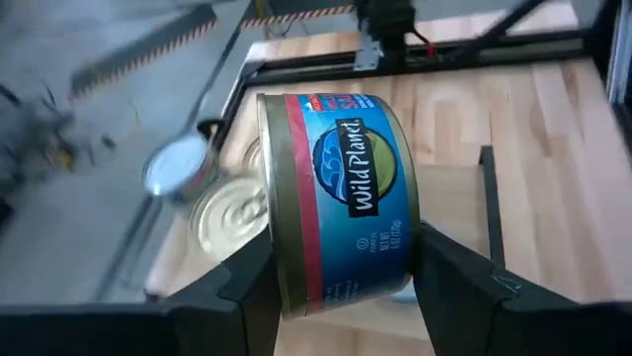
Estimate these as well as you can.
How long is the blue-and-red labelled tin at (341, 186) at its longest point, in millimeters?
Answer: Looks like 64 millimeters.
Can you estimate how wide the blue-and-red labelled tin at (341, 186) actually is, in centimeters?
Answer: Somewhere near 4.2 centimeters.
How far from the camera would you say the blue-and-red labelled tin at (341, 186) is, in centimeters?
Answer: It's 8.5 centimeters away.
